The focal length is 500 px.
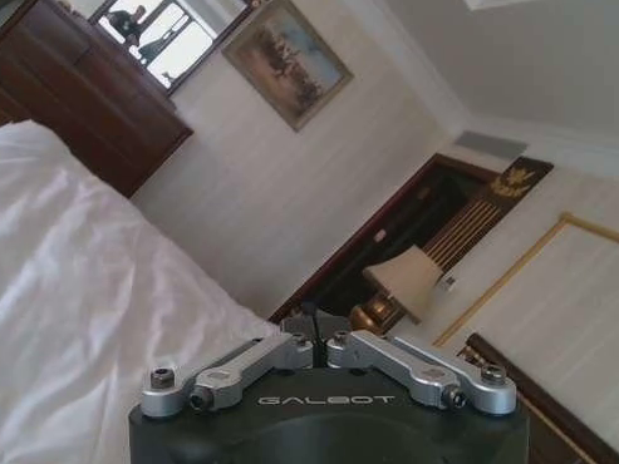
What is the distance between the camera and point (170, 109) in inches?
116.94

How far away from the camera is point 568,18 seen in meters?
2.280

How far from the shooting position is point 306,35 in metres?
3.503

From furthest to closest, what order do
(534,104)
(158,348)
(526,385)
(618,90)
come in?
1. (534,104)
2. (618,90)
3. (526,385)
4. (158,348)

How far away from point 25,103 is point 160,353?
2378mm

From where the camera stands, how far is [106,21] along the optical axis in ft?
10.129

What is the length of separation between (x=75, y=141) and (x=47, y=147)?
1.619 m

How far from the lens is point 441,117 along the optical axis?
399.3 centimetres

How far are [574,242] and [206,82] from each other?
8.189 ft

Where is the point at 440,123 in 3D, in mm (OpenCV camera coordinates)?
(1047, -877, 4007)

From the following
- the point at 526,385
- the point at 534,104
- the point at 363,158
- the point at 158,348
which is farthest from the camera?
the point at 363,158

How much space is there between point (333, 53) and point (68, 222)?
286.4cm

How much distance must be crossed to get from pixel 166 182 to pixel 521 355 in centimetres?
253.9

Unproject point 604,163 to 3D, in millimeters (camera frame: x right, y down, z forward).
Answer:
(1601, -374, 2744)

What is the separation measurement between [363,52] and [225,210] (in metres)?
1.574

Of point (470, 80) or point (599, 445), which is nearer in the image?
point (599, 445)

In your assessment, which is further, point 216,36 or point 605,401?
point 216,36

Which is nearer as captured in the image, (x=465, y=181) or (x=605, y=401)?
(x=605, y=401)

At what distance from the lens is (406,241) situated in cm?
401.2

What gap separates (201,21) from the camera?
3.257 meters

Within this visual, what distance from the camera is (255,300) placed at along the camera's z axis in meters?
4.037

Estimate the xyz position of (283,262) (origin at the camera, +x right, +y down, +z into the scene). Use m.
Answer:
(-0.217, 0.246, 4.009)

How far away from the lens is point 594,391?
2003 millimetres
